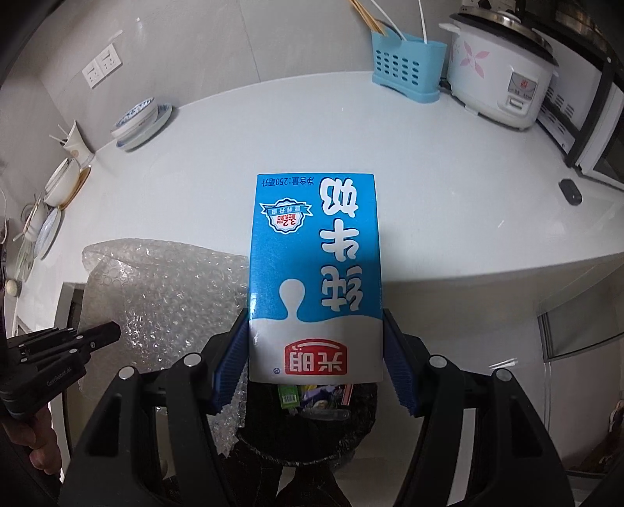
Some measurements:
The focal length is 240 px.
Which of these two is further from the camera: the milk carton at 315,273, the bubble wrap sheet at 170,296?
the bubble wrap sheet
Determine the physical width of the milk carton at 315,273.
approximately 2.4 in
Estimate the true distance between the milk carton at 315,273 and the bubble wrap sheet at 170,296.
approximately 4.4 in
